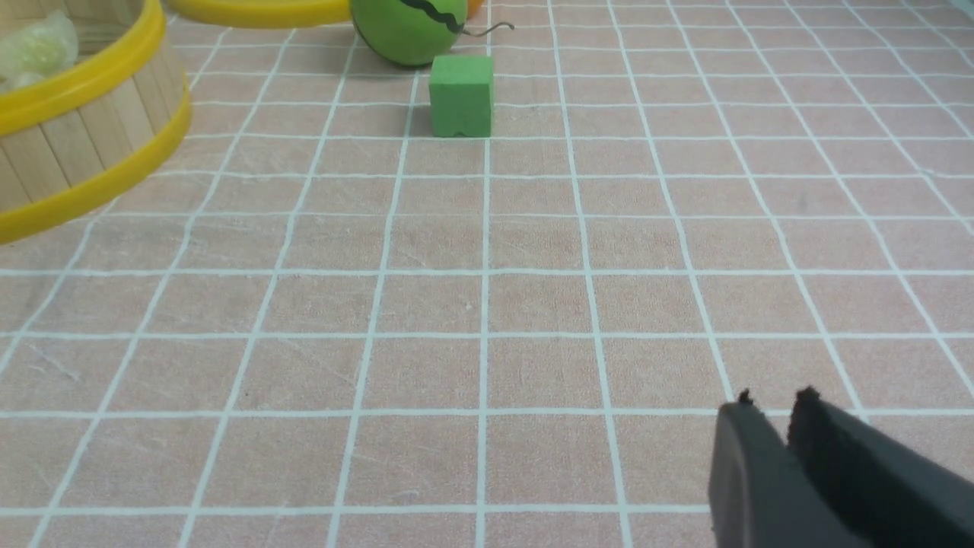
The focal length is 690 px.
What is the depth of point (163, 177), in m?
0.370
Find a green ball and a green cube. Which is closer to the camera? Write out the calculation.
Green ball: at (411, 29), depth: about 43.0 cm
Green cube: at (461, 73), depth: about 39.0 cm
Comparison: 39.0 < 43.0
Answer: green cube
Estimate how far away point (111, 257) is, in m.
0.324
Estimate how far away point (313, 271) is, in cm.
31.9
